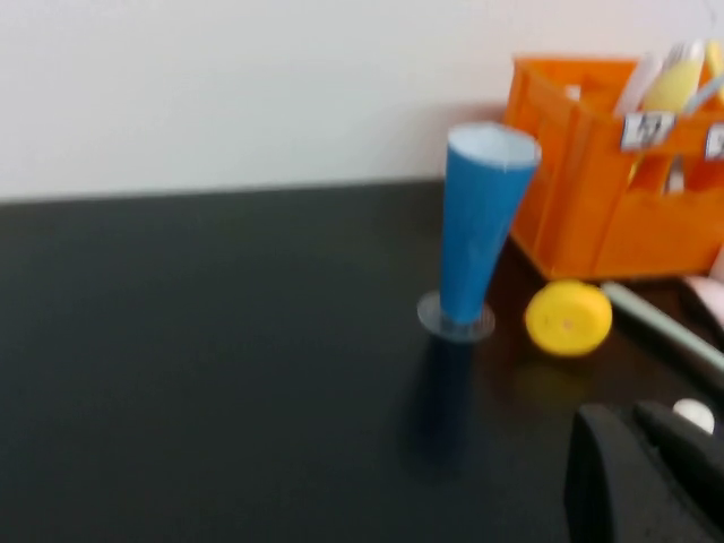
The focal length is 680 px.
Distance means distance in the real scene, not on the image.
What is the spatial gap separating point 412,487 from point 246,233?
0.798ft

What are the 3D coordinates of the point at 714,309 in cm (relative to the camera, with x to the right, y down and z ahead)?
(24.8, 2.0, 47.9)

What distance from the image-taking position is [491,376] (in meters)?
0.385

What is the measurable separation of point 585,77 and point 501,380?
0.336 m

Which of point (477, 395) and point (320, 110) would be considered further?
point (320, 110)

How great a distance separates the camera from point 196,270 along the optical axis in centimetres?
44.7

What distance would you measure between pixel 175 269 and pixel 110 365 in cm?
9.7

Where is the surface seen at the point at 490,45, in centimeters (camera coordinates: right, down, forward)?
(11.7, -20.8, 60.8)

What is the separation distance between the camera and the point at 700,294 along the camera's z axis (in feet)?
1.626

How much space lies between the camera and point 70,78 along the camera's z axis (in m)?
0.500

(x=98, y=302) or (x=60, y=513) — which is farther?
(x=98, y=302)

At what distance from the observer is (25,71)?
48.7 cm

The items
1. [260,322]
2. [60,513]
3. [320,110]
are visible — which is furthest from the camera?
[320,110]

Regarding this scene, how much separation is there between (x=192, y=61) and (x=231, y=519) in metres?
0.361

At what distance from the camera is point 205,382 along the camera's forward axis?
0.358 metres

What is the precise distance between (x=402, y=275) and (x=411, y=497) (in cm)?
18.4

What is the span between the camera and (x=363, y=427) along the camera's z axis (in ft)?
1.116

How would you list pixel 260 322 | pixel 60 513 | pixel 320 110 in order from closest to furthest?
pixel 60 513 → pixel 260 322 → pixel 320 110

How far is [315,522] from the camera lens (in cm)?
29.4

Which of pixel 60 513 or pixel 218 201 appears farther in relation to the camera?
pixel 218 201

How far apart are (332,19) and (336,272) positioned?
21.9cm

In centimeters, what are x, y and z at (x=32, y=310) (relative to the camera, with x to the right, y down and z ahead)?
(-19.0, 1.7, 40.2)

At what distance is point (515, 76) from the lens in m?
0.542
